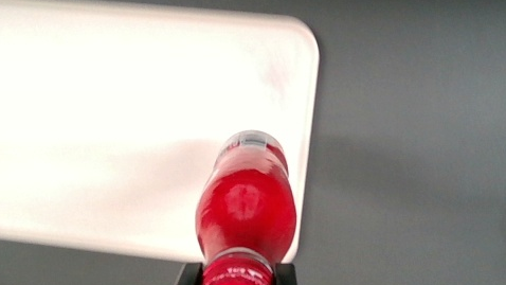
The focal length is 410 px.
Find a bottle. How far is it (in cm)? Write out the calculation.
Position in the image: (246, 215)
Edges: (198, 239), (292, 239)
Size in pixels = 292 - 198 = 94 px
Actual size ~ 4.3 cm
Distance from the camera = focal length * actual size / size in pixels = 410 * 4.3 / 94 = 18.8 cm
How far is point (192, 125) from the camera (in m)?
0.43
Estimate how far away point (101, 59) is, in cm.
42.6
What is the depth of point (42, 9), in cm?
41.9
